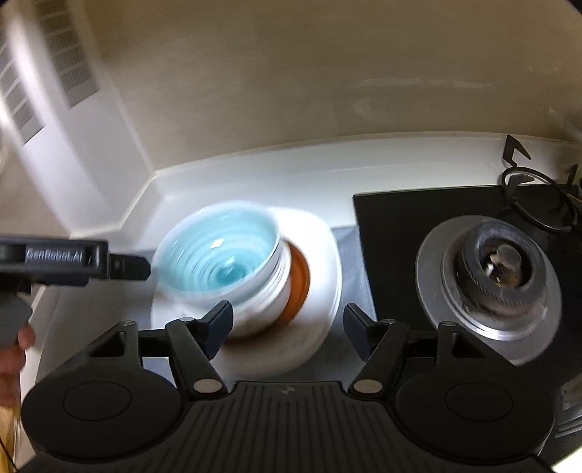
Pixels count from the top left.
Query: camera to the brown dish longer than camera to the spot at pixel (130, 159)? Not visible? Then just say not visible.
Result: nope
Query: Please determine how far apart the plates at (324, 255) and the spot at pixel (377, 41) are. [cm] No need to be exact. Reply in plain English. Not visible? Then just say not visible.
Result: The real-world distance between the plates at (324, 255) and the spot at pixel (377, 41) is approximately 32 cm.
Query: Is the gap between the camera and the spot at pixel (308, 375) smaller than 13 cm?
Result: nope
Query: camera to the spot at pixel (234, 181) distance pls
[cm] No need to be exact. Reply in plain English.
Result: The spot at pixel (234, 181) has a depth from the camera of 49 cm.
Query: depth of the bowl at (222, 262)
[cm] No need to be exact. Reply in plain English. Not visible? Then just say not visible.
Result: Along the camera's viewing axis, the bowl at (222, 262) is 29 cm out.
